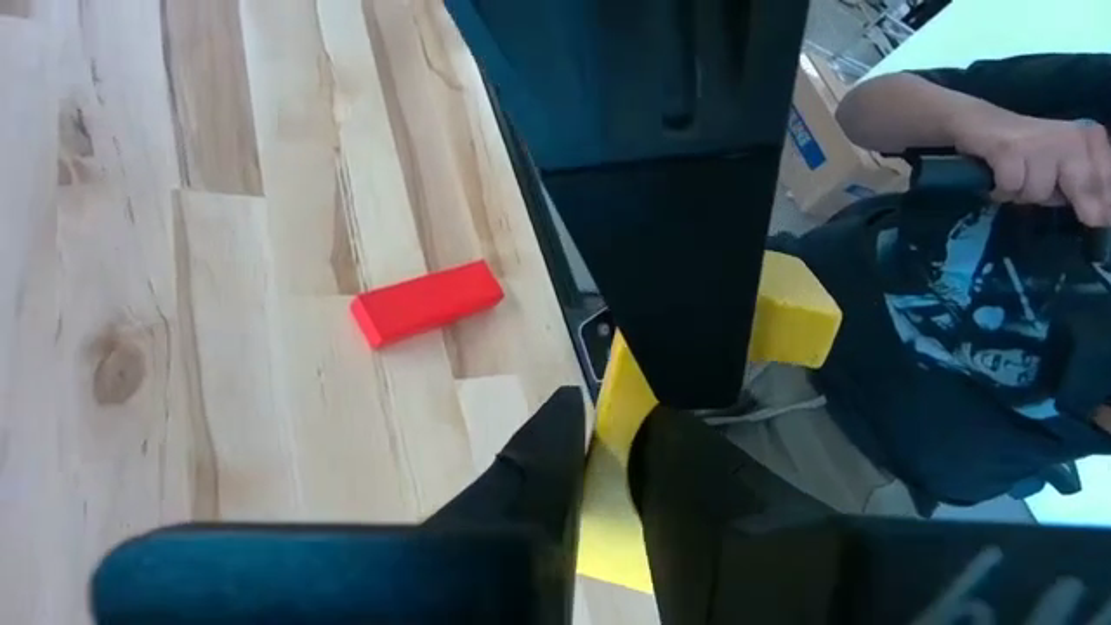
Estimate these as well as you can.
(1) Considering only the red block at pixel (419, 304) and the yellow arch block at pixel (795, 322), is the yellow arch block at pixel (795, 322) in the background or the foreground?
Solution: the foreground
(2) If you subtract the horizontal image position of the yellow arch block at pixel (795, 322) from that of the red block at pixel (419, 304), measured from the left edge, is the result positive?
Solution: no
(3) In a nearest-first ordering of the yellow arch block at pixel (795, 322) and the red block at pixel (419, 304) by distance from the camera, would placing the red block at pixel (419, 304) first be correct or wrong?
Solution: wrong
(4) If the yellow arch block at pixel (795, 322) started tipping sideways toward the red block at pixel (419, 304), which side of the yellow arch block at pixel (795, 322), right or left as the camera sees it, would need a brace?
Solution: left
